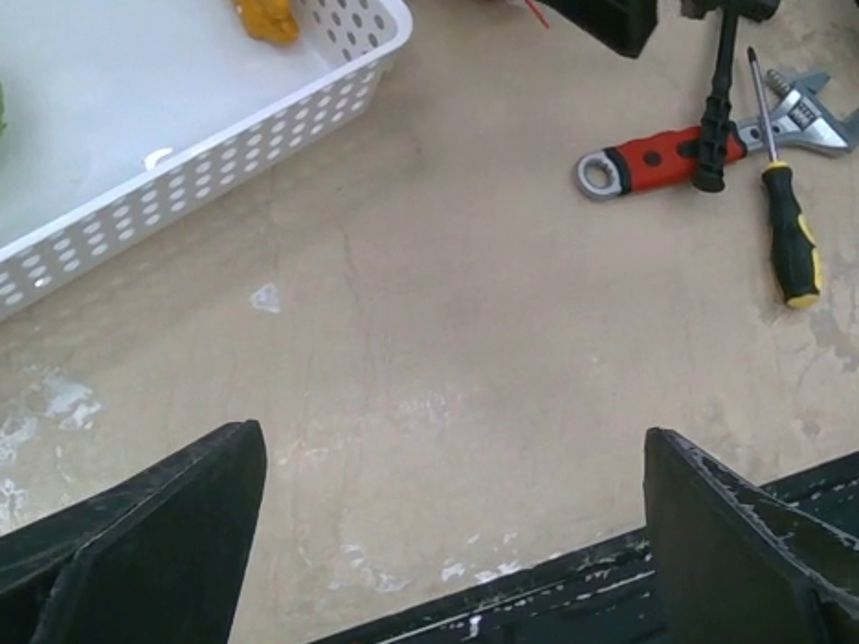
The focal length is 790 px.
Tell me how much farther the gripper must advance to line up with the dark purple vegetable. not in view
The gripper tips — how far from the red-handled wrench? 16.5 inches
